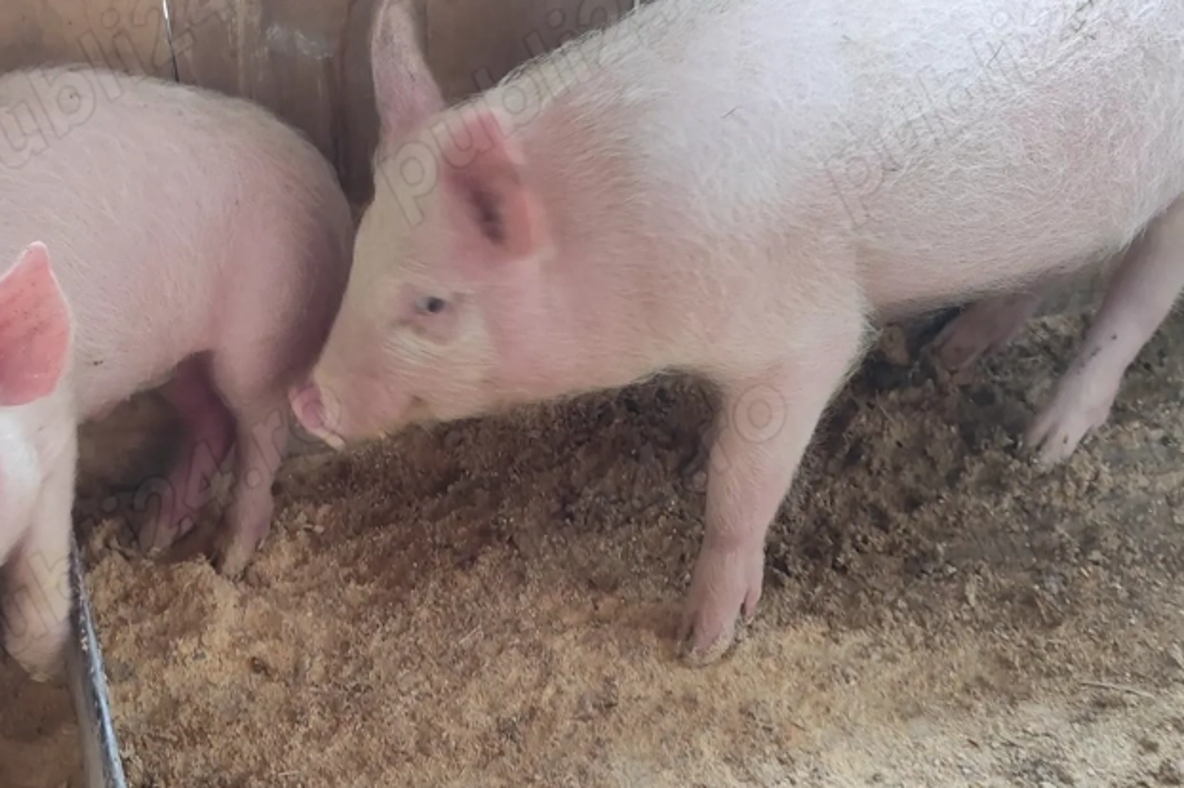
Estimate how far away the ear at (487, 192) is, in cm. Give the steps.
Opposite edges: (457, 115), (528, 256)
Actual span ≈ 9.2 cm
Span in pixels = √((528 - 457)² + (256 - 115)²) = 158 px
Focal length ≈ 1690 px
Depth = focal length · actual span / span in pixels = 1690 · 9.2 / 158 = 98.4 cm
